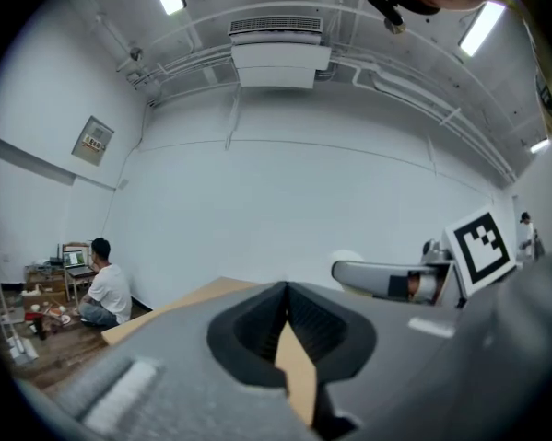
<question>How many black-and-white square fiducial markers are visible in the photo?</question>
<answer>There is one such marker visible.</answer>
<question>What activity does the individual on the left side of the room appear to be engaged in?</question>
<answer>Working at a laptop</answer>
<question>How much extra distance from the camera does the spot at pixel (x=187, y=135) have compared with the table at pixel (x=180, y=302)? Answer in inches.</question>
<answer>Approximately 29.2 in.</answer>
<question>What distance is the spot at pixel (x=276, y=250) from the camera at? Answer in inches.</question>
<answer>Estimated at 44.1 in.</answer>
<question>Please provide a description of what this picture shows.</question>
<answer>The picture is a wide-angle view from a gripper with dark jaws in a white-walled room, with a person in a white shirt seated near a laptop on the left, a black-and-white marker on the right, and pipes and an air-conditioning unit overhead.</answer>
<question>Depth reading at the spot at pixel (x=309, y=172)? Answer in inches.</question>
<answer>It's roughly 46.4 in from the lens.</answer>
